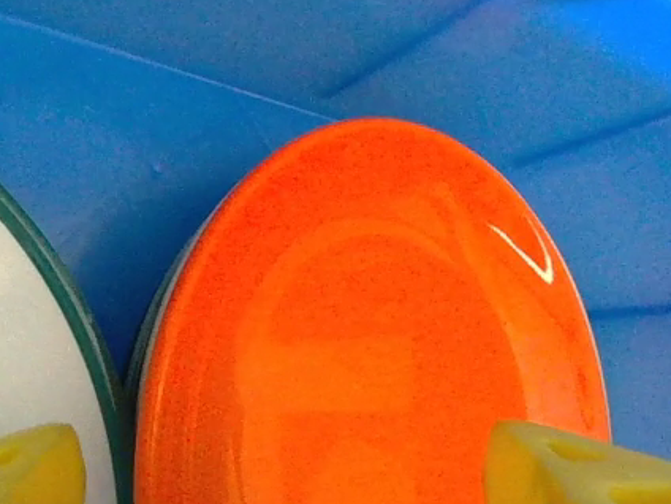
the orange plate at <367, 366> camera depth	159 mm.
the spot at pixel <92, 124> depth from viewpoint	147 mm.
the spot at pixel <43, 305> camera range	105 mm.
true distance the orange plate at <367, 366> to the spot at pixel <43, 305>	82 mm.
